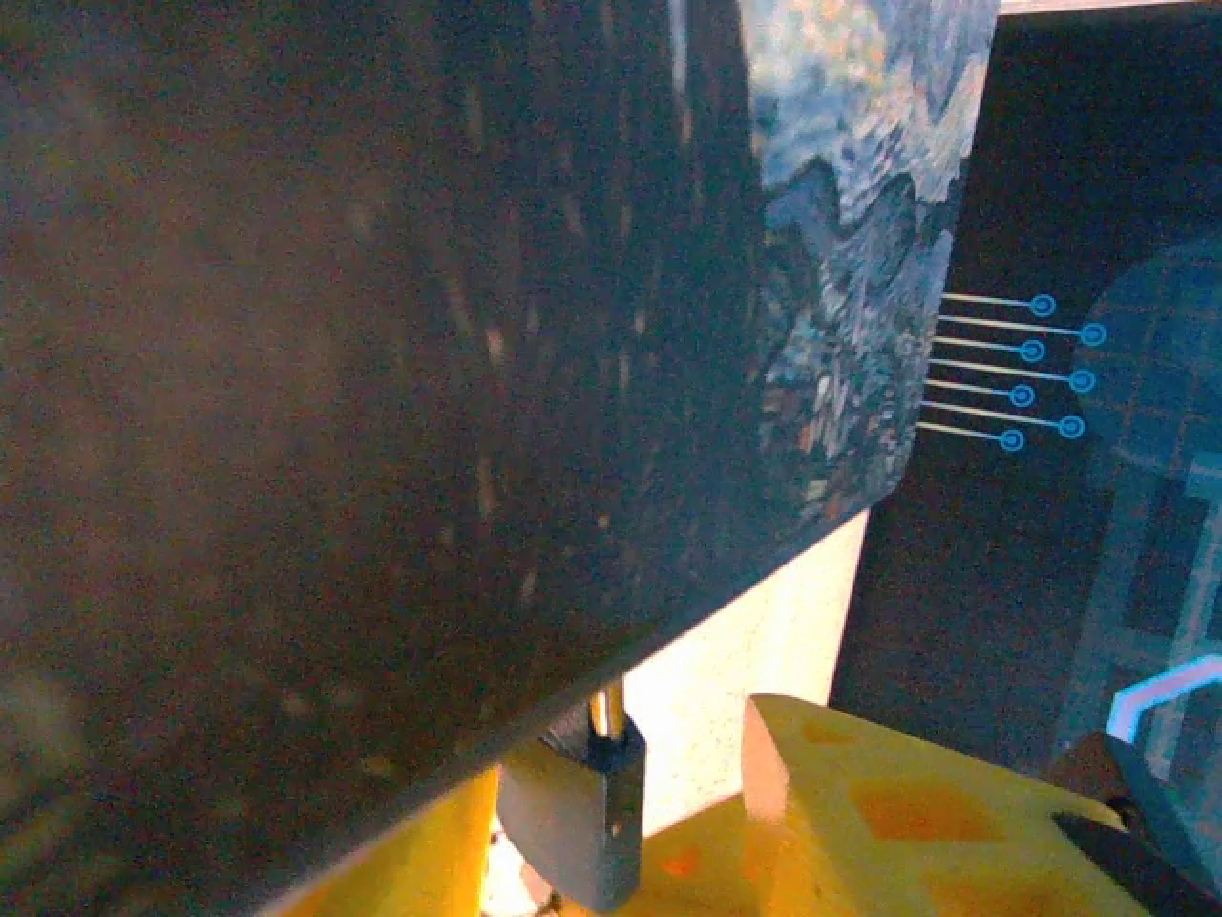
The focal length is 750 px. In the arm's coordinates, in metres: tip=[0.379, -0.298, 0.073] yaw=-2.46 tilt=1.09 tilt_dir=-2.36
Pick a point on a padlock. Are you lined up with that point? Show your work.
Padlock: pixel (569, 828)
Spot straight below the gripper: (621, 730)
Offset right in the image ≈ -0.011 m
Offset up in the image ≈ -0.008 m
Image right, in the arm's axes = (cos(yaw), sin(yaw)) = (cos(-2.46), sin(-2.46)) = (-0.777, -0.630)
Image up, in the arm's axes = (-sin(yaw), cos(yaw)) = (0.630, -0.777)
Move = offset right × image right + offset up × image up = -0.011 × (-0.777, -0.630) + (-0.008) × (0.630, -0.777) = (0.004, 0.013) m
Goal = tip + move = (0.379, -0.298) + (0.004, 0.013) = (0.383, -0.285) m
Distance to move = √(0.004² + 0.013²) = 0.014 m
Lined up (within 0.02 m)? 0.014 < 0.02, so yes
